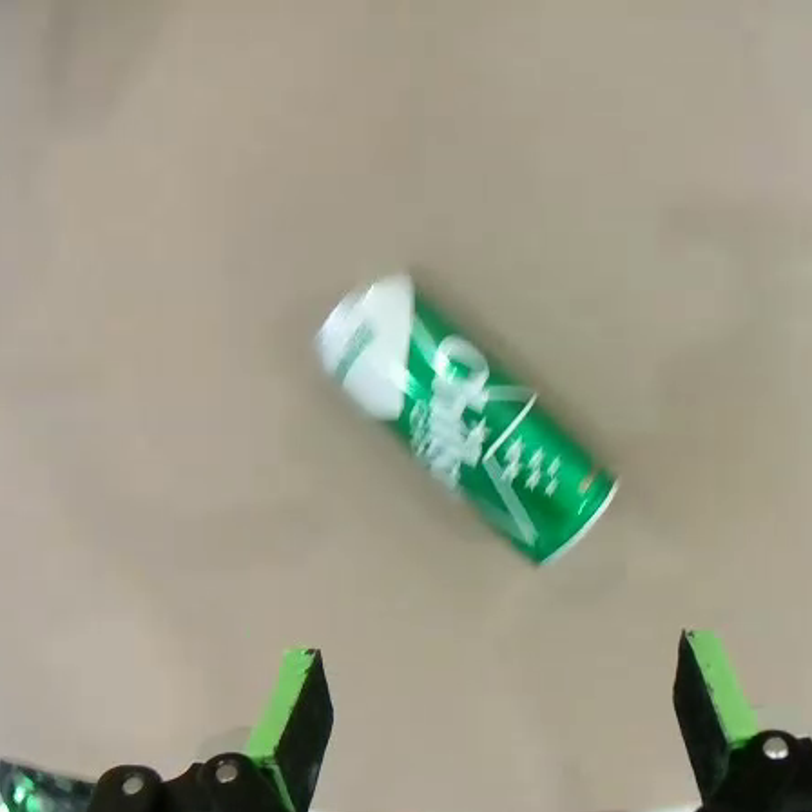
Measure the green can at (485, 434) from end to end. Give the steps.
Physical size ~ 12.5 cm
Edges: (339, 303), (588, 527)
Size in the image = sqrt((588 - 339)**2 + (527 - 303)**2) = 335 px
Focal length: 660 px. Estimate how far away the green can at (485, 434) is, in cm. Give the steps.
Depth = focal length * physical size / size in the image = 660 * 12.5 / 335 = 24.6 cm
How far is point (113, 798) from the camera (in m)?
0.08
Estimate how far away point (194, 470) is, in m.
0.31
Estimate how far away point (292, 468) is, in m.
0.30
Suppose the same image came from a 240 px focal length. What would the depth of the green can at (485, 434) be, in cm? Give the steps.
Depth = focal length * physical size / size in the image = 240 * 12.5 / 335 = 9.0 cm
